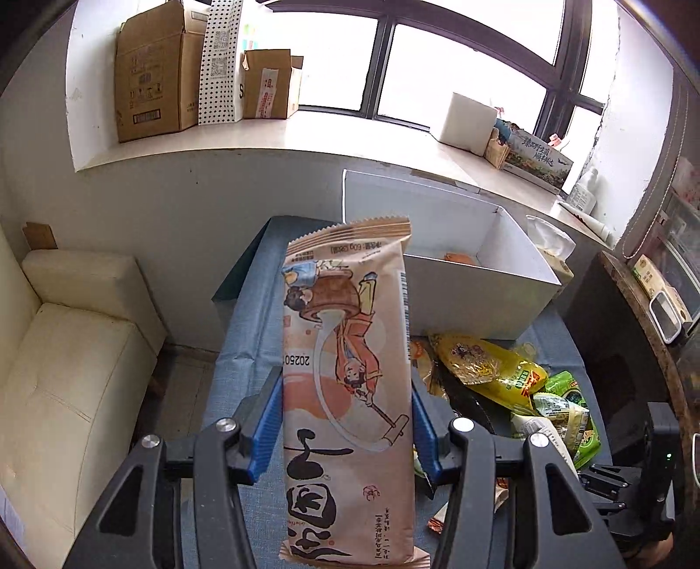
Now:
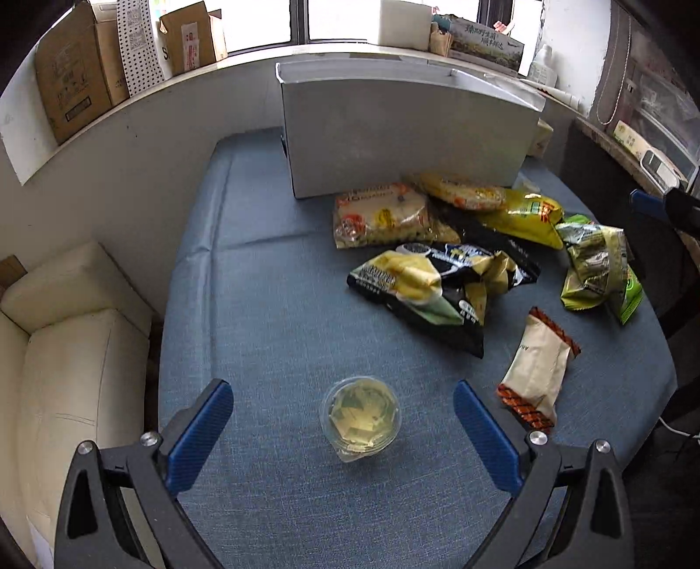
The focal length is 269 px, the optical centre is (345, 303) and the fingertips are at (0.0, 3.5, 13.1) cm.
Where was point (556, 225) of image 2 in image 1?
[534, 395]
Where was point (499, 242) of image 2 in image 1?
[476, 411]
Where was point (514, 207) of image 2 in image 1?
[505, 375]
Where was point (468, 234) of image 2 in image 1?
[457, 398]
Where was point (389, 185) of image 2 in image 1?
[410, 341]
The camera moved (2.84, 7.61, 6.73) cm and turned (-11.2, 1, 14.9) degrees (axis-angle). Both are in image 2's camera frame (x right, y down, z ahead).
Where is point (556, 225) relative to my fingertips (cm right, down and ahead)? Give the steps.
Same point in image 1: (534, 395)
Lens distortion: too large to triangulate
Estimated depth ≈ 20.1 cm
Right of the camera ≈ 21.2 cm
Down from the camera ≈ -7.8 cm
Offset = (right, down, depth) - fingertips = (21.2, -7.8, 20.1) - (0.0, 3.5, 13.1) = (21.2, -11.3, 7.0) cm
Would closing now pinch that exact spot? no
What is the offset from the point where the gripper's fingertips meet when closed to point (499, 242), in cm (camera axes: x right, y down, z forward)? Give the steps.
Same point in image 1: (476, 411)
Lens distortion: too large to triangulate
Estimated depth ≈ 18.3 cm
Right of the camera ≈ 12.1 cm
Down from the camera ≈ -4.8 cm
Offset = (right, down, depth) - fingertips = (12.1, -4.8, 18.3) - (0.0, 3.5, 13.1) = (12.1, -8.3, 5.2) cm
Would closing now pinch that exact spot? no
